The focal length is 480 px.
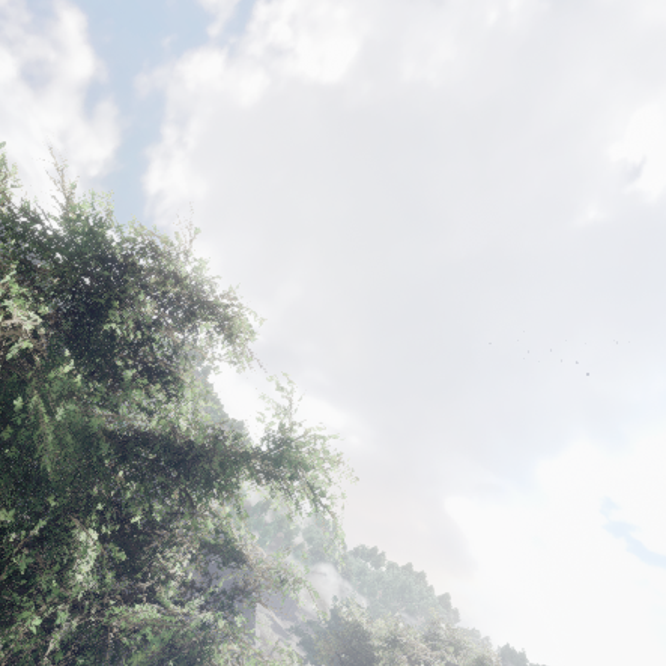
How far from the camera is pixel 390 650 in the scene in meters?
17.8

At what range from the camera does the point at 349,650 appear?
20.6 m

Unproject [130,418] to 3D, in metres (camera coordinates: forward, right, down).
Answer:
(3.85, -1.68, 0.70)

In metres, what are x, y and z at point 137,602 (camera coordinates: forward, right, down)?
(5.08, -2.10, 2.85)

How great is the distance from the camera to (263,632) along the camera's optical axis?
54.3m

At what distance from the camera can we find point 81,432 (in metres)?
3.76

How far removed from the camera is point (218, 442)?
3.98 m

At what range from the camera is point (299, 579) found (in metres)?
5.41

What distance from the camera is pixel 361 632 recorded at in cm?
2154

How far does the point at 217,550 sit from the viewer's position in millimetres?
6255

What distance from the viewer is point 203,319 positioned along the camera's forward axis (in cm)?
531

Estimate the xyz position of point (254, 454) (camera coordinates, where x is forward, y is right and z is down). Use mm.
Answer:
(4608, -776, 1162)
